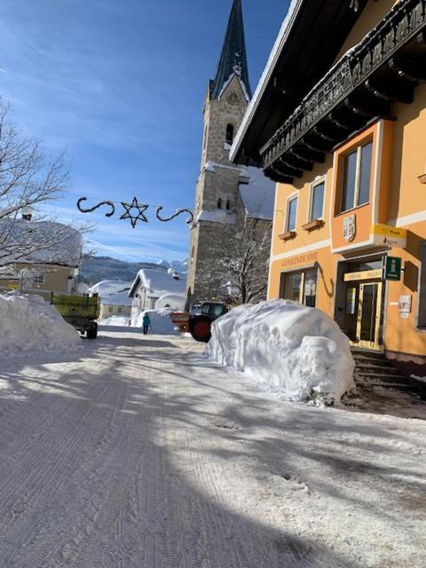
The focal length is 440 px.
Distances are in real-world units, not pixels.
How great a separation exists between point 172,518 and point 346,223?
401 inches

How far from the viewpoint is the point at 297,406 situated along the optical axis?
6.64 metres

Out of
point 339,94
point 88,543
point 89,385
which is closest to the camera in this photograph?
point 88,543

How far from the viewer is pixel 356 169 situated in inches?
476

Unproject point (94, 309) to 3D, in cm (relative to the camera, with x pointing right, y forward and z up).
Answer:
(-573, 2144, -122)

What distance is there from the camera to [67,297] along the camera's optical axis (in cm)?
2117

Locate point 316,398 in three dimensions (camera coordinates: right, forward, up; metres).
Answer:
(1.62, 6.92, -1.80)

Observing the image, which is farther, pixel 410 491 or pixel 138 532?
pixel 410 491

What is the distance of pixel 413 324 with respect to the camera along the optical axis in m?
9.41

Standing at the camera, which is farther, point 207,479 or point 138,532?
point 207,479

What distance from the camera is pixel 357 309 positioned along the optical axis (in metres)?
12.5

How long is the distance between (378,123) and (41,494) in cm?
1073

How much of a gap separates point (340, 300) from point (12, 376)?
8790 millimetres

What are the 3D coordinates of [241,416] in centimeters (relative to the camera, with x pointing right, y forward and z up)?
(39, 599, -179)

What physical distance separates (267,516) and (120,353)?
36.1 feet

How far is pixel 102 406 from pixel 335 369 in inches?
145

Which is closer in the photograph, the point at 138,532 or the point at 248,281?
the point at 138,532

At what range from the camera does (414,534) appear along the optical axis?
2.92 m

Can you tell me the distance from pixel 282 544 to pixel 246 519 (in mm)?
362

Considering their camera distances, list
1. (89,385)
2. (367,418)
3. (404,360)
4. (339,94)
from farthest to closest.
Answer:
(339,94)
(404,360)
(89,385)
(367,418)

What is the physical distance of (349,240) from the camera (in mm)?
11680

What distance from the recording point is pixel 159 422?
218 inches

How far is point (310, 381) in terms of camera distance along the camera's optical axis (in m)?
7.16
